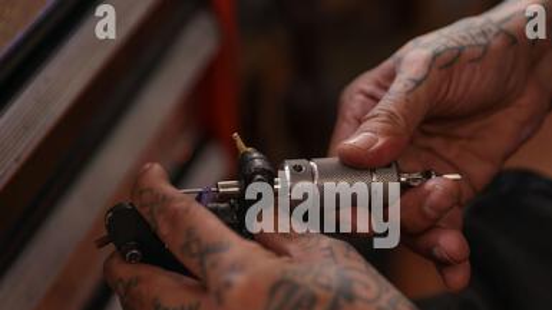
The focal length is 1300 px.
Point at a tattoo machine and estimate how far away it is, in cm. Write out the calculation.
Location: (237, 203)
Edge pixels: (96, 243), (460, 177)
Size in the image = √((460 − 96)² + (243 − 177)²) = 370 px
Physical size ≈ 14.5 cm
Distance from the camera = focal length × physical size ÷ size in the image = 1300 × 14.5 ÷ 370 = 50.9 cm
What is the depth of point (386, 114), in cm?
56.2
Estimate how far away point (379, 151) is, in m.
0.540
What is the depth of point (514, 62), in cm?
64.0
